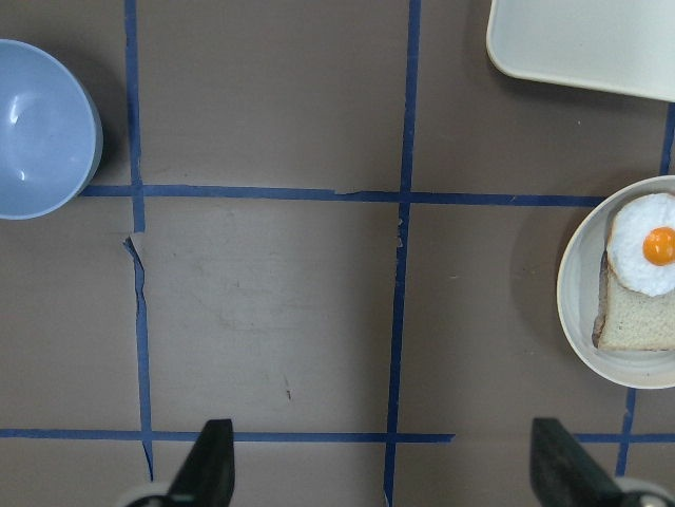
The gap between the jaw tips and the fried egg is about 38.0 cm.
